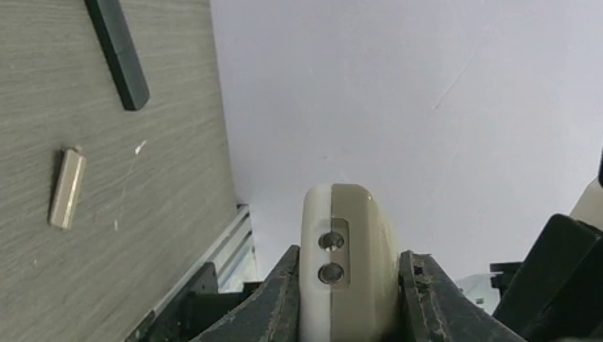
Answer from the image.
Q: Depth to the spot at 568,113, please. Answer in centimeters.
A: 80.7
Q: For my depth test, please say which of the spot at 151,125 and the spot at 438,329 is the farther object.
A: spot at 151,125
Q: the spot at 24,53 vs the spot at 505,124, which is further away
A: spot at 505,124
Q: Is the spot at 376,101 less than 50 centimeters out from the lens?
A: No
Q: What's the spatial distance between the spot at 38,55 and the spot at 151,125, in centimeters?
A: 18.3
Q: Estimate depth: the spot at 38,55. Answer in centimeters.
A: 41.9
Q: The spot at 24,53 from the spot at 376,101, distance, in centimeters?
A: 52.7
